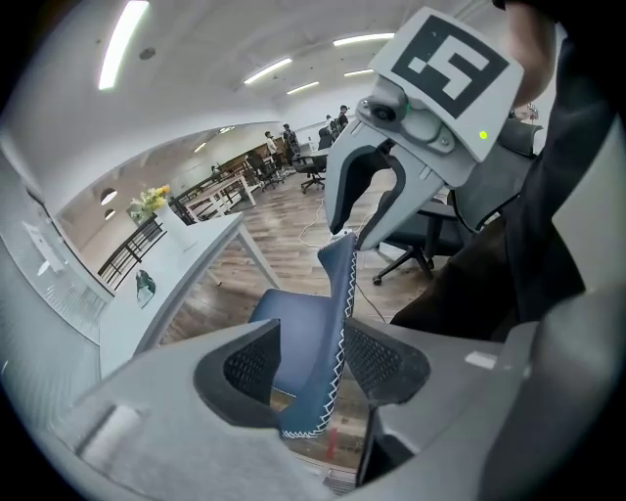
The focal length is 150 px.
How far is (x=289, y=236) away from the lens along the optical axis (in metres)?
1.824

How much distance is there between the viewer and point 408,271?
0.988 m

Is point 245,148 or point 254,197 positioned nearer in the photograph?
point 254,197

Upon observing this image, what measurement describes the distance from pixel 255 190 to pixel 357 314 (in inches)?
174.56

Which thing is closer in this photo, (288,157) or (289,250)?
(289,250)

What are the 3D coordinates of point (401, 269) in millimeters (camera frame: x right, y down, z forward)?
(684, 164, 1019)

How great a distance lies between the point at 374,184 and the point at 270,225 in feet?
5.932

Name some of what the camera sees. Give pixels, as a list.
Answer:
- backrest (334, 295)

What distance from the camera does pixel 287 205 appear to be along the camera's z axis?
2.546m

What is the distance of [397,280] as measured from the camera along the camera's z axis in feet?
3.184

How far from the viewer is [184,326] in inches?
45.86

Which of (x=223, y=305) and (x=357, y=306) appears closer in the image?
(x=357, y=306)

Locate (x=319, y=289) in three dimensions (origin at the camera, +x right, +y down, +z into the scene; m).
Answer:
(0.058, 0.328, 1.151)

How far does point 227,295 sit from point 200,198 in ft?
6.792

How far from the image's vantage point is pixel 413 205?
104 millimetres

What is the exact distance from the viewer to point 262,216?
252.1 cm

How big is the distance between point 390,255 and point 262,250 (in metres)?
1.419

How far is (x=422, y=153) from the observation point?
0.086 meters
